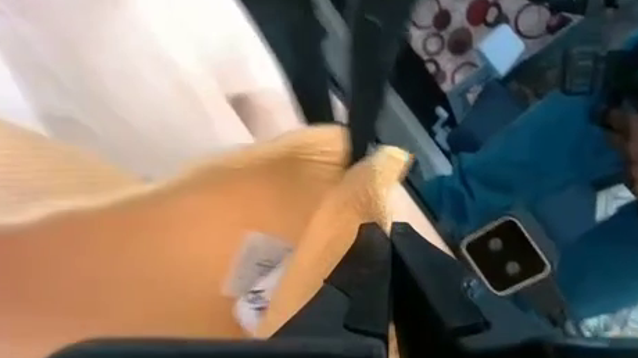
**Question:** What's the physical length of the white tag seen at <266, 249>?
**Answer:** 28 mm

**Question:** Width across the white tag seen at <266, 249>, please.
**Answer:** 13 mm

